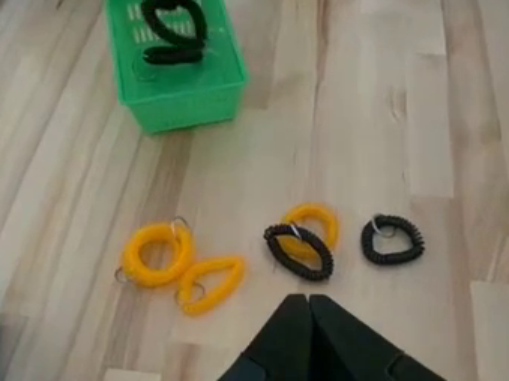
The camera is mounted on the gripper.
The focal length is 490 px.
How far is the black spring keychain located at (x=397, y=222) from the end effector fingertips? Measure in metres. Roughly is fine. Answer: 0.32 metres, roughly.
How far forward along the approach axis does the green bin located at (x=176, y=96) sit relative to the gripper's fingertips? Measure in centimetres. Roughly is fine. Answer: Still 34 centimetres.
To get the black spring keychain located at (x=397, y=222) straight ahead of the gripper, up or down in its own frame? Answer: Shift down.
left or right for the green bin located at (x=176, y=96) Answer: Left for the green bin located at (x=176, y=96).
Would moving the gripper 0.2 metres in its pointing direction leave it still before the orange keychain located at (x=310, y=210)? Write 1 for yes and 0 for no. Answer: 1
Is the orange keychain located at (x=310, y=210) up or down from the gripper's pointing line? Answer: Go down.
